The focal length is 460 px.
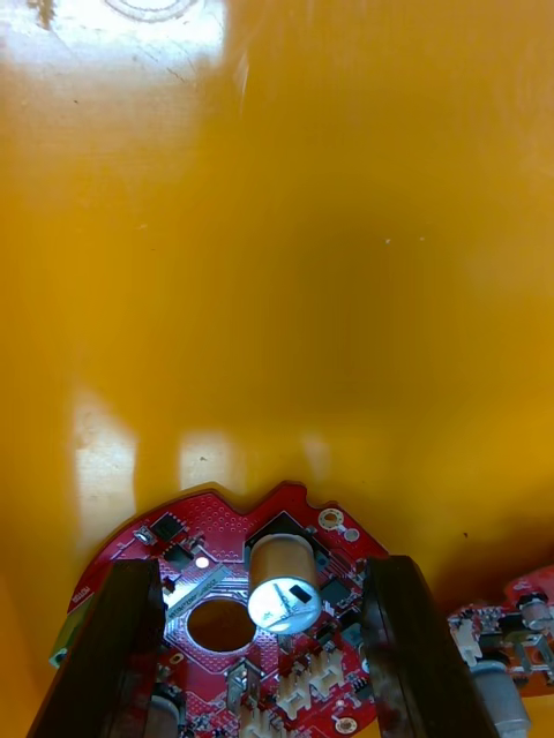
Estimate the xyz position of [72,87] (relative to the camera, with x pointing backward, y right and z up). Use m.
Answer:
(-0.072, -0.031, 0.043)

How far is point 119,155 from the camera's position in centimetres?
7.6

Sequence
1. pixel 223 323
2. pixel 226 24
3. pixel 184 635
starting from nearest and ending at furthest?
pixel 226 24 < pixel 223 323 < pixel 184 635

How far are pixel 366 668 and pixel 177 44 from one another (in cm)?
14.6

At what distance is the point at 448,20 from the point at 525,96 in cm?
1.9

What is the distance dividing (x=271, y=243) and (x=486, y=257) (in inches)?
1.67

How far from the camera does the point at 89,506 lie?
10.6 centimetres

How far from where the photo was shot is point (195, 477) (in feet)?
0.343

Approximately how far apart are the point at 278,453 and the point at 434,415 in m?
0.036

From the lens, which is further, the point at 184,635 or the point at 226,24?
the point at 184,635

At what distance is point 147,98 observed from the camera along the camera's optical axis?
2.88 inches

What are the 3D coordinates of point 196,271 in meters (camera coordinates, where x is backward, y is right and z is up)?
(-0.085, -0.013, 0.016)

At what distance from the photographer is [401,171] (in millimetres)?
81

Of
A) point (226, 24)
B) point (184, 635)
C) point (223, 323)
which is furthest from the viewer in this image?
point (184, 635)

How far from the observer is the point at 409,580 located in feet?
0.299

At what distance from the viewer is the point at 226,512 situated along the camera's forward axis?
0.344 feet

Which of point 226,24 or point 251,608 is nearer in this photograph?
point 226,24

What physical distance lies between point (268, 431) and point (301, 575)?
3.1 centimetres

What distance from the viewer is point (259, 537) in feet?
0.347

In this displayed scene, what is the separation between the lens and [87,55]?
0.070 meters

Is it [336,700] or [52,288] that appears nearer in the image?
[52,288]

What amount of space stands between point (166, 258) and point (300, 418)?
0.044 metres

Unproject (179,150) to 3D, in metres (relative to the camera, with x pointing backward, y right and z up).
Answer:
(-0.076, -0.015, 0.035)
